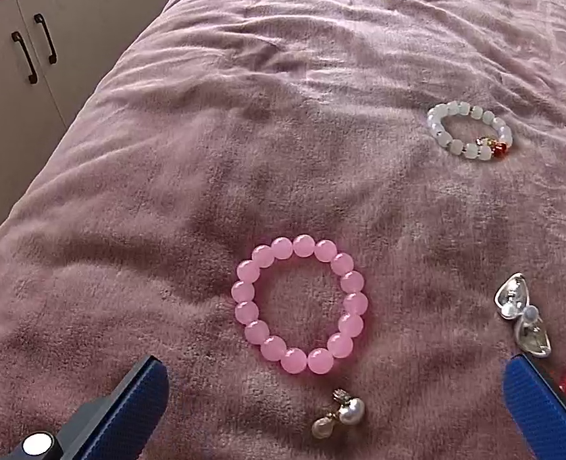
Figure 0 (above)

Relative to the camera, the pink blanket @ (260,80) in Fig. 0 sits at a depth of 12.1 in.
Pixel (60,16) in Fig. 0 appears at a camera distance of 31.0 in.
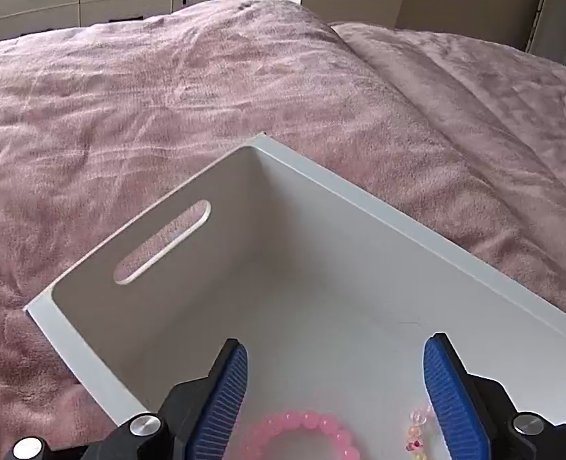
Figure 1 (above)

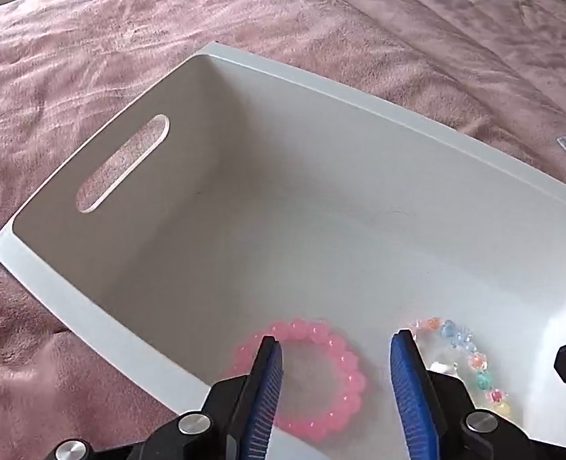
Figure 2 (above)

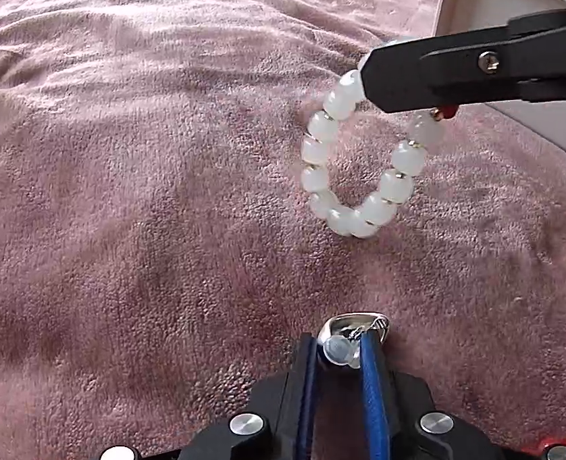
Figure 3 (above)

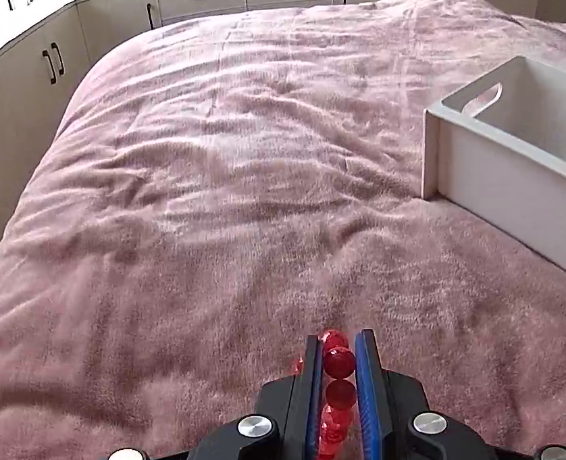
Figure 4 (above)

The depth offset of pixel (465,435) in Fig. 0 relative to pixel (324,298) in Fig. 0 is -2.0 in.
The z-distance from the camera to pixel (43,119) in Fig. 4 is 46.2 in.
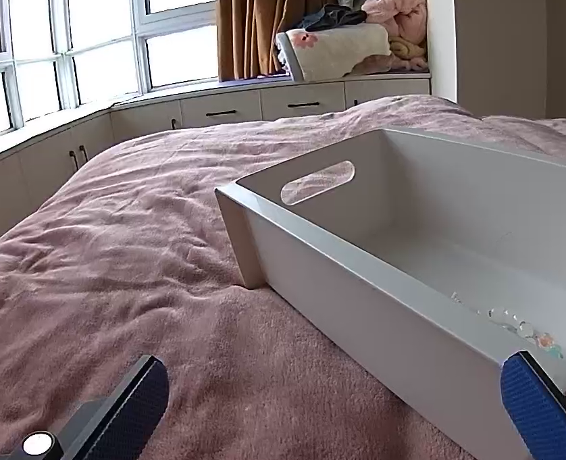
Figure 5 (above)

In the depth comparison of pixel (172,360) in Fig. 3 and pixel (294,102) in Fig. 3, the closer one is pixel (172,360) in Fig. 3.
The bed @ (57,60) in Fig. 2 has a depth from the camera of 15.8 in.
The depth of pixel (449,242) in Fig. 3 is 6.0 in.
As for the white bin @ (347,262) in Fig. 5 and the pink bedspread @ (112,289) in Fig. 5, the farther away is the pink bedspread.
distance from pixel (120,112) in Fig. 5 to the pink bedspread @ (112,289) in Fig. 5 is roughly 63.9 in
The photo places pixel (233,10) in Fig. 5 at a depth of 77.2 in.
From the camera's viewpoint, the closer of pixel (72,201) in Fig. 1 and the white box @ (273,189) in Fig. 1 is the white box @ (273,189) in Fig. 1.
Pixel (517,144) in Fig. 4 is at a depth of 10.1 in.
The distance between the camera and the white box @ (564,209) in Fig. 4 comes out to 10.0 in.
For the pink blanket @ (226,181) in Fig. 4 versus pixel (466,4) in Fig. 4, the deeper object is pixel (466,4) in Fig. 4.
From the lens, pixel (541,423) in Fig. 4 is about 8.0 in away.
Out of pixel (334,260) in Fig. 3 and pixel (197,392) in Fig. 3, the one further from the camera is pixel (334,260) in Fig. 3.
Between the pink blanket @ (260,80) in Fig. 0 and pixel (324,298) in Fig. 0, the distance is 7.3 in.
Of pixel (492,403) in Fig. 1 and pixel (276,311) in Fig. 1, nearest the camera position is pixel (492,403) in Fig. 1.
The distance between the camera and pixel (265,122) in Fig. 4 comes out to 18.3 in.
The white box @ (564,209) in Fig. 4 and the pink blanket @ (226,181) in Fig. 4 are 11.5 in apart.
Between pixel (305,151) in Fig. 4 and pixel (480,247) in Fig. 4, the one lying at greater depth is pixel (305,151) in Fig. 4.
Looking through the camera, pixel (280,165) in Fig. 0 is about 10.1 in away.
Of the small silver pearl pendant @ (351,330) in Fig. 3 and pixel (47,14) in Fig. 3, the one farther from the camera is pixel (47,14) in Fig. 3.
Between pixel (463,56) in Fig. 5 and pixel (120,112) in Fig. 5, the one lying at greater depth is pixel (120,112) in Fig. 5.
